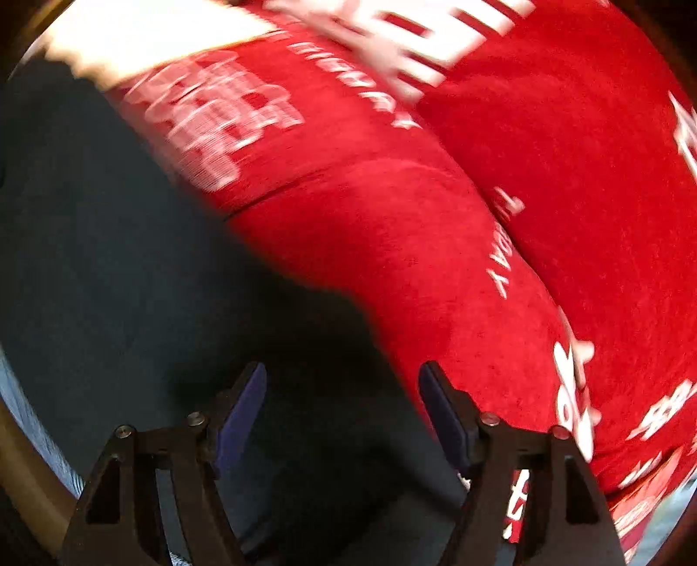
**Question:** Can you measure the surface at (x=362, y=286) to the surface at (x=144, y=262)?
**Answer:** ~0.128 m.

**Question:** Checking: how far is the surface at (x=362, y=286) from my camera right now?
**Answer:** ~0.172 m.

**Question:** Find which of the surface at (x=144, y=262) and the surface at (x=309, y=167) lies farther from the camera.
**Answer:** The surface at (x=309, y=167).

**Question:** Could you work out the distance between the surface at (x=168, y=224) and the surface at (x=524, y=196)?
**Answer:** ~0.343 m.

**Question:** Guess how far the surface at (x=415, y=180) is from the lens.
**Answer:** ~0.251 m.

**Question:** Is the surface at (x=524, y=196) more distant from the camera than 0.2 m? Write 1 for yes and 0 for no.
**Answer:** 1

**Question:** Given the surface at (x=168, y=224) and the surface at (x=238, y=135), return the one farther from the camera.
**Answer:** The surface at (x=238, y=135).

**Question:** Straight-line distance, the surface at (x=309, y=167) to the surface at (x=238, y=135)?
**Answer:** ~0.067 m.

